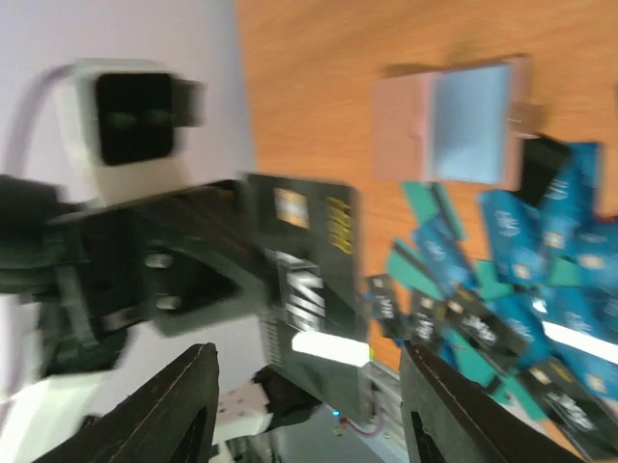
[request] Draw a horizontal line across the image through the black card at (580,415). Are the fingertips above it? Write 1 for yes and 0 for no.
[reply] 1
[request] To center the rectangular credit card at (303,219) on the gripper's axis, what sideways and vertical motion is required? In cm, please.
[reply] 0.2 to the left / 2.1 up
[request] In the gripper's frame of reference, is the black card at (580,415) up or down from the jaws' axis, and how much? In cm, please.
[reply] 19.6 down
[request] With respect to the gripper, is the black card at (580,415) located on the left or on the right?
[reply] right
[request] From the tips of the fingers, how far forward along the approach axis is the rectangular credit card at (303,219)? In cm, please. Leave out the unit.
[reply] 4.2
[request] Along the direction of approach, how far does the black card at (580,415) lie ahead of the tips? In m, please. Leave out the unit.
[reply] 0.139
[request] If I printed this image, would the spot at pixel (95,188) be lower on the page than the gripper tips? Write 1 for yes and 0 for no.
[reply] 0
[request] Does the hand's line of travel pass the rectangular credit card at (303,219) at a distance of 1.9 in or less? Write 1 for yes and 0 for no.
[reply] 1
